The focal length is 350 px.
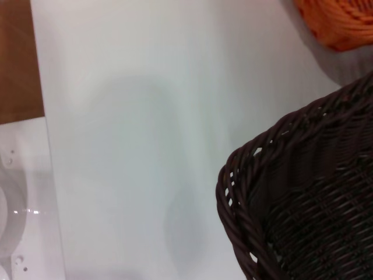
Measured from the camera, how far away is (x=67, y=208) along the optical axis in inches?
13.07

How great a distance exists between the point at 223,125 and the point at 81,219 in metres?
0.16

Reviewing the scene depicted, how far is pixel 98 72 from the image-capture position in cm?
34.2

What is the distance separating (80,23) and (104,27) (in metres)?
0.02

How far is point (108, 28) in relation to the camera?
0.35 m

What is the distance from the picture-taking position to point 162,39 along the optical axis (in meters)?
0.34

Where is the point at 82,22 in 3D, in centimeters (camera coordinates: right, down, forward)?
(-10.6, -11.6, 35.0)

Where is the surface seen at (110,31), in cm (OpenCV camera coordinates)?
(-7.8, -10.7, 34.8)

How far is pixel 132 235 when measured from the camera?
1.075 feet

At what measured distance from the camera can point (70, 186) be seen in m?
0.33

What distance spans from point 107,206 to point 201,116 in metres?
0.12

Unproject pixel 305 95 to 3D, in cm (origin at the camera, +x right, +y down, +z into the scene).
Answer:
(11.0, -4.4, 34.1)

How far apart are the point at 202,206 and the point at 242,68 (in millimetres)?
138

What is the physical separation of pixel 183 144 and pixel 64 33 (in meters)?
0.16

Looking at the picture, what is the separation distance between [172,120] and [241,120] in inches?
2.59

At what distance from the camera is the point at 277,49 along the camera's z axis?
34.5 centimetres

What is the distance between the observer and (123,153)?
0.34 metres

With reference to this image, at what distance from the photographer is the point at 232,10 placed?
347 mm
